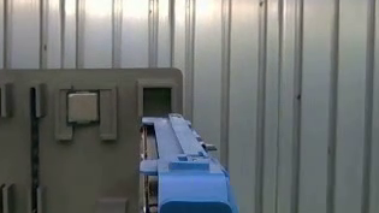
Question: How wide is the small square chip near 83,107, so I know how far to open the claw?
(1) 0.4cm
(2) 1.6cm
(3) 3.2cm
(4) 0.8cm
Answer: 3

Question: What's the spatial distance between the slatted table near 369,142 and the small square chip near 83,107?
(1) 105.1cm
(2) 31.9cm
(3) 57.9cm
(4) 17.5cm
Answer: 2

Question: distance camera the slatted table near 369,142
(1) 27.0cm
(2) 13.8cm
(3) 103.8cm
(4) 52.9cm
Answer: 4

